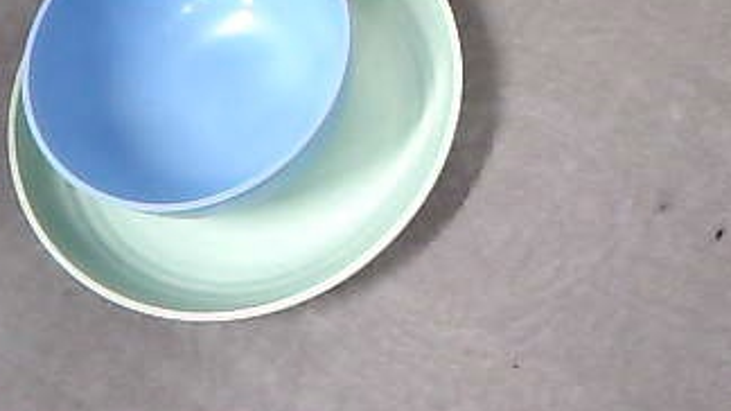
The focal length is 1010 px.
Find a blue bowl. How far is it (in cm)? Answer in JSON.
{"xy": [183, 66], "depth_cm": 45.9}
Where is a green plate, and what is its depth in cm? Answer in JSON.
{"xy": [274, 247], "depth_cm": 42.6}
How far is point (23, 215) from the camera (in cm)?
46.4
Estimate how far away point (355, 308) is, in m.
0.421
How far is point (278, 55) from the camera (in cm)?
45.3
